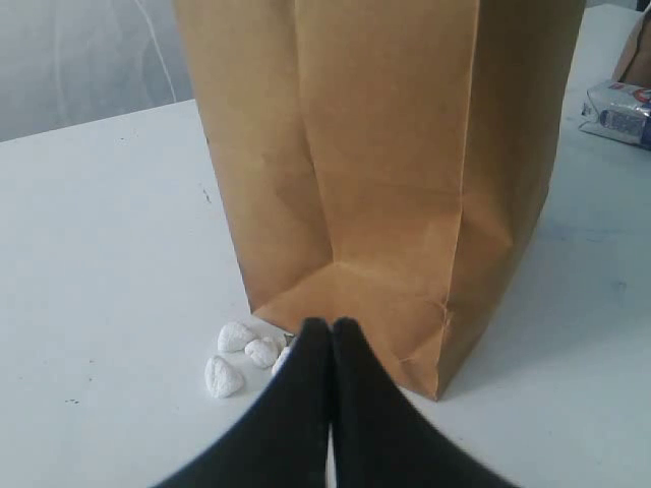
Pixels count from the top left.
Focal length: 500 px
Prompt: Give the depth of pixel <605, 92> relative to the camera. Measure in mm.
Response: approximately 497 mm

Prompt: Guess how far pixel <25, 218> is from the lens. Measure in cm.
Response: approximately 47.6 cm

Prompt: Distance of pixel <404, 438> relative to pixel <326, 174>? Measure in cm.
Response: approximately 15.4 cm

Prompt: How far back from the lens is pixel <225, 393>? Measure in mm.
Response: approximately 292 mm

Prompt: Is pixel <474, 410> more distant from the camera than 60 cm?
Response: no

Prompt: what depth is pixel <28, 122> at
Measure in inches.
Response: approximately 27.4 in

